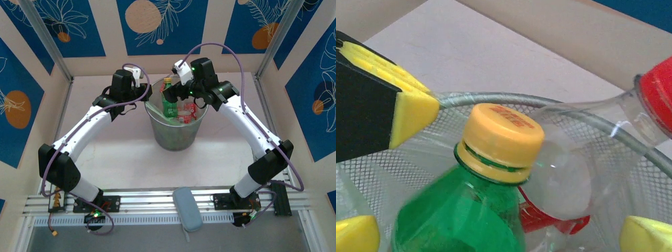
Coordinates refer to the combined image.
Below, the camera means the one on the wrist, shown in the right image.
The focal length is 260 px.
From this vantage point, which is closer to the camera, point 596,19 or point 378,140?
point 378,140

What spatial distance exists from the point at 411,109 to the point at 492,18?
1.959 feet

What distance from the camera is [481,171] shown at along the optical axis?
0.095m

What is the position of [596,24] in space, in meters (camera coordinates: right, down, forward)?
(0.170, -0.185, 0.494)

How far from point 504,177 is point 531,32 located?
1.888ft

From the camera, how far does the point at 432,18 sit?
2.195 feet

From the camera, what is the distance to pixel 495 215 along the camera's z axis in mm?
102

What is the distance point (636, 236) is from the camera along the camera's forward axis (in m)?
0.084

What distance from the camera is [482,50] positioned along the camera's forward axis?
1.963ft

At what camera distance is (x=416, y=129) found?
15.8 cm

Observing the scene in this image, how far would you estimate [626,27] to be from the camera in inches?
17.97

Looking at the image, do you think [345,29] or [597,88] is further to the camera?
[345,29]

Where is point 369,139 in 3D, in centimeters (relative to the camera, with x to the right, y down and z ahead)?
(-7.3, 0.7, 14.0)

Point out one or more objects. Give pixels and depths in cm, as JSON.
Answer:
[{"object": "green bottle", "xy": [459, 228], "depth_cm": 9.8}]

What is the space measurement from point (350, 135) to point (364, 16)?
2.159ft

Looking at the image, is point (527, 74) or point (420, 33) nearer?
point (527, 74)

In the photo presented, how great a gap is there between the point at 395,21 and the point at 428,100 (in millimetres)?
691

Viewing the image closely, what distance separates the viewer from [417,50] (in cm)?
60.9
